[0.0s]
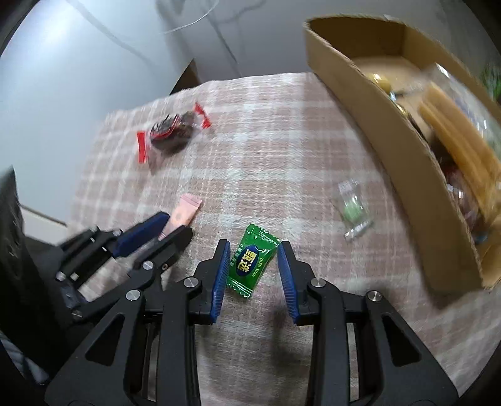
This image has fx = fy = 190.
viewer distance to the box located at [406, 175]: 3 in.
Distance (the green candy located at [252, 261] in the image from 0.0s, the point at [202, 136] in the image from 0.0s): 5 in.
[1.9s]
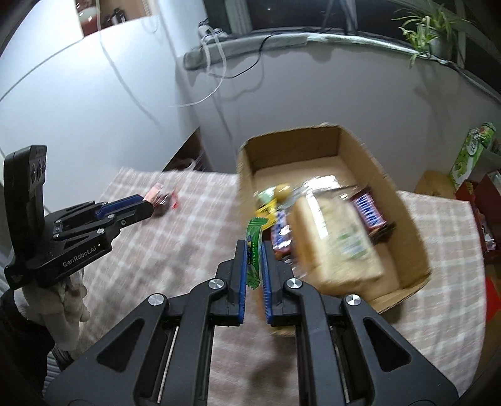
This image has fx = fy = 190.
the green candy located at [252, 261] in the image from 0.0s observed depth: 5 in.
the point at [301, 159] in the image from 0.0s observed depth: 6 in.
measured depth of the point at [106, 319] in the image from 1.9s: 7 in.
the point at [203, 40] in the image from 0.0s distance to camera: 18 in.
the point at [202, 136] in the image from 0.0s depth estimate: 7 in.
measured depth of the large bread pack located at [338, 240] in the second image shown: 6 in.
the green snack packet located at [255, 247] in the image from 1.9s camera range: 5 in.
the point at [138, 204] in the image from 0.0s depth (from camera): 7 in.
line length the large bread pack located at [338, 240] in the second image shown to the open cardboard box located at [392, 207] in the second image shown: 4 in.
